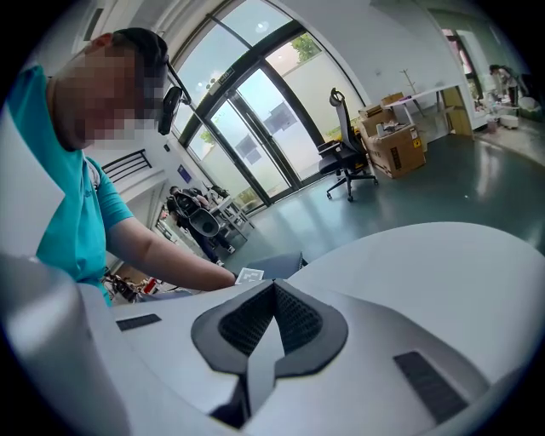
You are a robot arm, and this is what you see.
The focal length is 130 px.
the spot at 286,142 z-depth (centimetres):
219
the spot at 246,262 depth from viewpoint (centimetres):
173
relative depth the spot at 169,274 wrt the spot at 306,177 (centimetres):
-222
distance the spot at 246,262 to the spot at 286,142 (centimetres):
216
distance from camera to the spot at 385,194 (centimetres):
107
